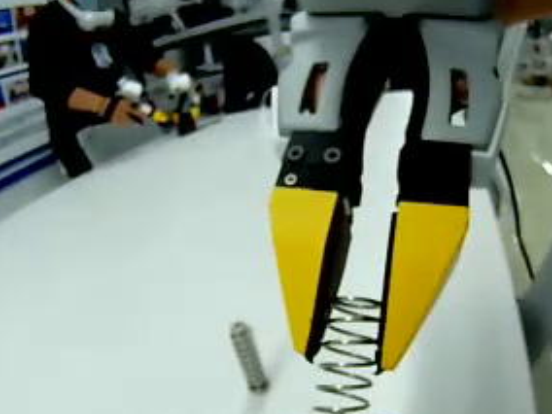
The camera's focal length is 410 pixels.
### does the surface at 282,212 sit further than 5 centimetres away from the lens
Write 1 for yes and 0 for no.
1

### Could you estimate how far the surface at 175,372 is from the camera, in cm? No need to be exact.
32

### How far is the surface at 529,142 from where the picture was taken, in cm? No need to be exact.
283

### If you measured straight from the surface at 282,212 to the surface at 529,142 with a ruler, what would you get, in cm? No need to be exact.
342

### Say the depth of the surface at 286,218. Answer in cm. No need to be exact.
12

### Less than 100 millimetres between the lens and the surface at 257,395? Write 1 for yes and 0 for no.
0

